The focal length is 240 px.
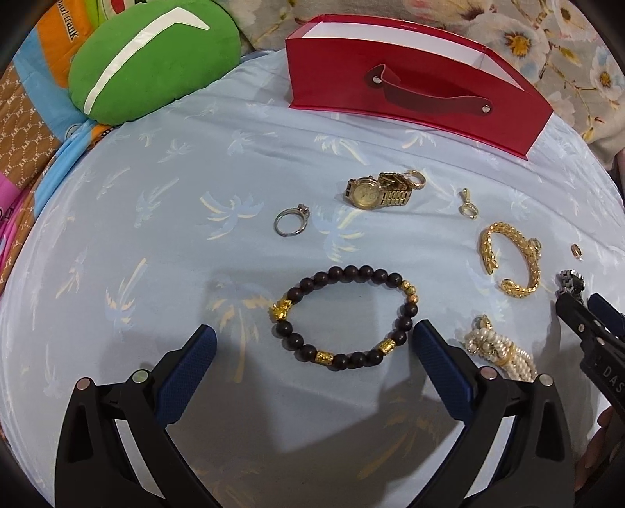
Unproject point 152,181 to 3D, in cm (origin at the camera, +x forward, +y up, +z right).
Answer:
(18.5, 6.8, -15.3)

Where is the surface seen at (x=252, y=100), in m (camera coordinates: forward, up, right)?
(0.263, 0.201, -0.078)

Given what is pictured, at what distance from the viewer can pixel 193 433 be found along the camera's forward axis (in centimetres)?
8.4

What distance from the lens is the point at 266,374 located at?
103 mm

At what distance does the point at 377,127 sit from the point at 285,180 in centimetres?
12.3

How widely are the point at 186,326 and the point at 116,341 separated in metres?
0.058

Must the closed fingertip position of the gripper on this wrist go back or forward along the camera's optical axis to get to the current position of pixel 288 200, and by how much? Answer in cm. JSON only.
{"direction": "forward", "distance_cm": 3.1}

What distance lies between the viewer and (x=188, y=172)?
0.187 m

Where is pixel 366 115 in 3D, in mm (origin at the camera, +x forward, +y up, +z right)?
(232, 154, 60)

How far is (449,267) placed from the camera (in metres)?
0.131

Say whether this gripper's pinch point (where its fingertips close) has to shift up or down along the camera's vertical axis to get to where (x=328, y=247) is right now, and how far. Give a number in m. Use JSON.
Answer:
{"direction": "up", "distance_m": 0.038}

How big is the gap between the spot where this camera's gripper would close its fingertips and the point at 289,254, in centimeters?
3.7

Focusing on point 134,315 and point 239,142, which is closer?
point 134,315

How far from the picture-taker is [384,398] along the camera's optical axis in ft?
0.313

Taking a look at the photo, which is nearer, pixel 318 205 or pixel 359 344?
pixel 359 344

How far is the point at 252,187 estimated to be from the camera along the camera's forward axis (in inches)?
6.70

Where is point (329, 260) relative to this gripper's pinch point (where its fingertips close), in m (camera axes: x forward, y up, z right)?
(0.006, 0.031, 0.010)

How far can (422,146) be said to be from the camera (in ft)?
0.663

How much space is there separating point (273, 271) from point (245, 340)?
0.136ft

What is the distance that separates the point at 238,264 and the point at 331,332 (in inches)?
2.59

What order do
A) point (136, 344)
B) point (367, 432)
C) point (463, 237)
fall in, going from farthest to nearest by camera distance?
point (463, 237) > point (136, 344) > point (367, 432)

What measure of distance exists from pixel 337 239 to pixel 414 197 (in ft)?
0.235

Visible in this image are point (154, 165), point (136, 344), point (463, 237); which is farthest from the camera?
point (154, 165)

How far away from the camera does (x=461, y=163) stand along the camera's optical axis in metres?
0.190

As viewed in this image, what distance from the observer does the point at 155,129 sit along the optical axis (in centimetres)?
25.1

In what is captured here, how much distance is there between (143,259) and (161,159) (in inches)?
5.06

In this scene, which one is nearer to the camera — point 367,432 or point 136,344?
point 367,432
